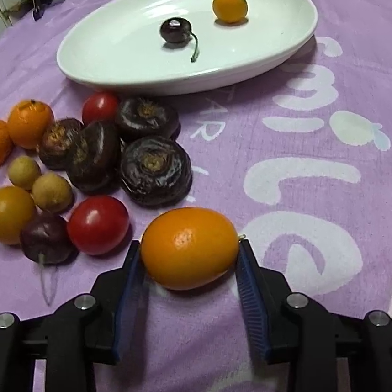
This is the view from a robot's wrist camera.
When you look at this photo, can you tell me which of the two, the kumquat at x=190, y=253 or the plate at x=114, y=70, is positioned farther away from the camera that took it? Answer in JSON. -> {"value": "plate"}
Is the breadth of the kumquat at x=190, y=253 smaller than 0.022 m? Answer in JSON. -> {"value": false}
